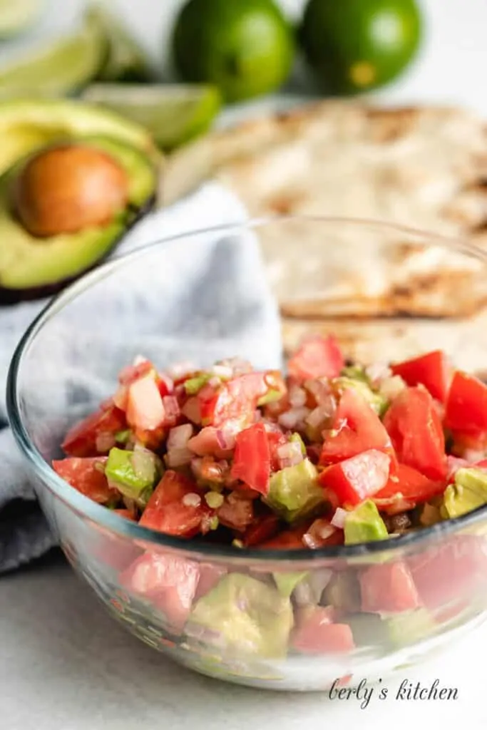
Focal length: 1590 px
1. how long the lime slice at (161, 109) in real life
about 0.052 m
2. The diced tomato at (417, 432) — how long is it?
about 0.023 m
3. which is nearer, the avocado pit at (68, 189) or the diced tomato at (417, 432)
the diced tomato
